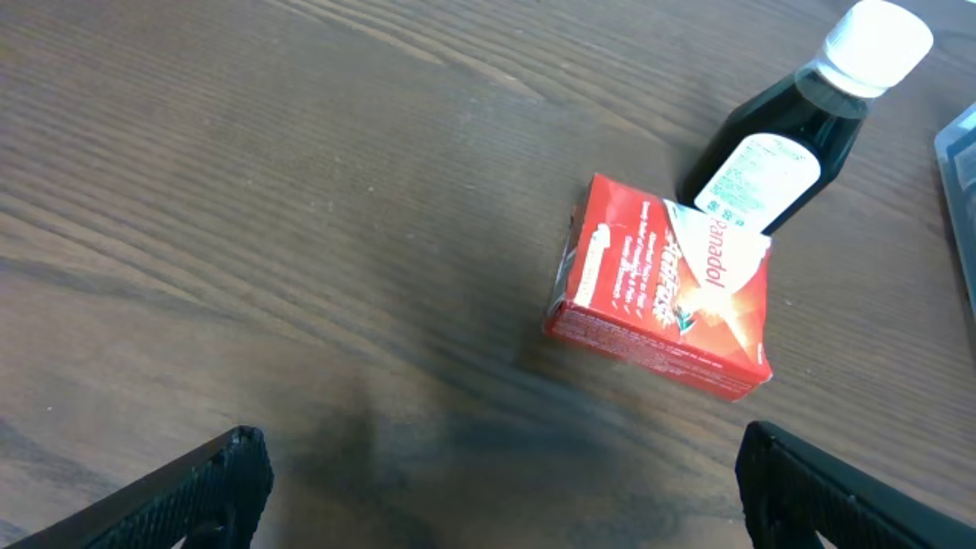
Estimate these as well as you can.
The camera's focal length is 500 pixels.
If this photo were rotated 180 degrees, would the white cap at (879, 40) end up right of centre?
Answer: no
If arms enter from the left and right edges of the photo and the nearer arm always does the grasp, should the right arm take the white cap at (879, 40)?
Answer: yes
